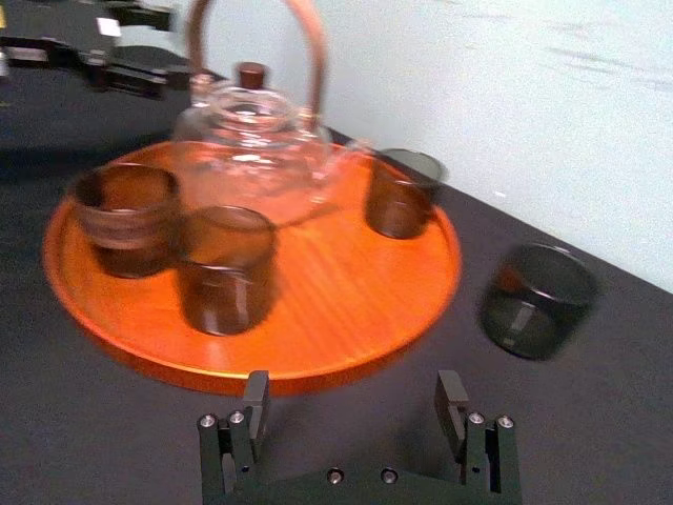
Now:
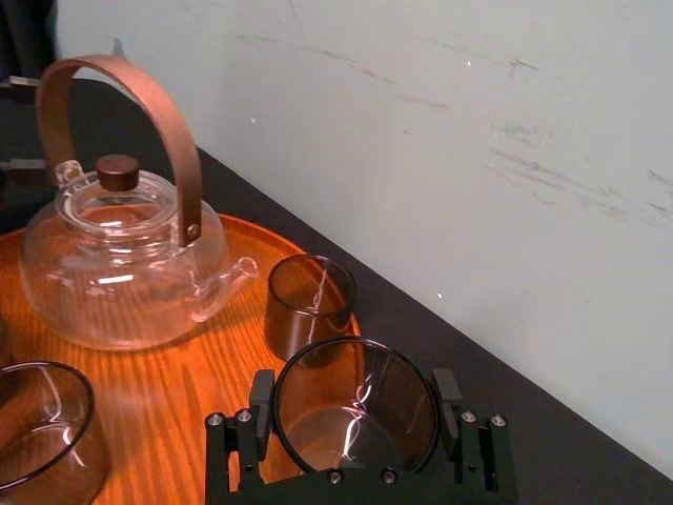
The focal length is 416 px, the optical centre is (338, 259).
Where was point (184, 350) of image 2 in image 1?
[302, 229]
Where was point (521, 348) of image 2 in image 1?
[575, 227]
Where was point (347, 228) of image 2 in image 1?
[409, 147]
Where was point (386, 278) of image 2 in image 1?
[447, 186]
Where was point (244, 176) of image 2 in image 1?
hidden
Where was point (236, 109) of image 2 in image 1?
[296, 52]
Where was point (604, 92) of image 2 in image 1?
out of view
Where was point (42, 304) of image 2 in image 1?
[192, 187]
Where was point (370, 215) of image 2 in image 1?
[432, 130]
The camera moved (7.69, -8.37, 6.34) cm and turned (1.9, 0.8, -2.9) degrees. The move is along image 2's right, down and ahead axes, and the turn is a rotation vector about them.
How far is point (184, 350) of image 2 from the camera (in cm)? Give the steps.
Match in image 1: (302, 229)
Lens distortion: small
Corrected for the turn = (302, 229) rotated by (-1.9, -0.8, 2.9) degrees = (297, 241)
Shift in x = 297 - 184 = 113 px
Pixels from centre = 297 - 338 = -41 px
Depth = (focal length * move right - pixels from centre * move ahead) / shift = (416 * 7.69 - (-41) * 6.34) / 113 = (3199.04 - (-259.94)) / 113 = 3458.98 / 113 = 30.6 cm
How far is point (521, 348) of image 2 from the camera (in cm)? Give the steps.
Match in image 1: (575, 227)
Lens distortion: small
Corrected for the turn = (575, 227) rotated by (-1.9, -0.8, 2.9) degrees = (568, 253)
Shift in y = 253 - 348 = -95 px
Pixels from centre = 253 - 259 = -6 px
Depth = (focal length * move down - pixels from centre * move ahead) / shift = (416 * (-8.37) - (-6) * 6.34) / (-95) = (-3481.92 - (-38.04)) / (-95) = -3443.88 / (-95) = 36.3 cm
